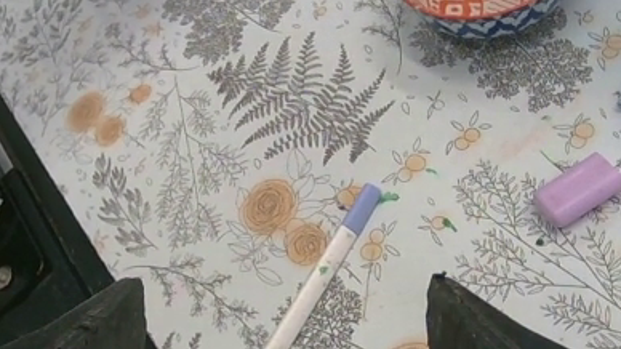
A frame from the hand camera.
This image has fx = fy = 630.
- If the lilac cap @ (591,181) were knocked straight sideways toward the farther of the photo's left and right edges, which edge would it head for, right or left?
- left
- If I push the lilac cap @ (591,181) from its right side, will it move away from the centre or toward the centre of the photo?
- toward the centre
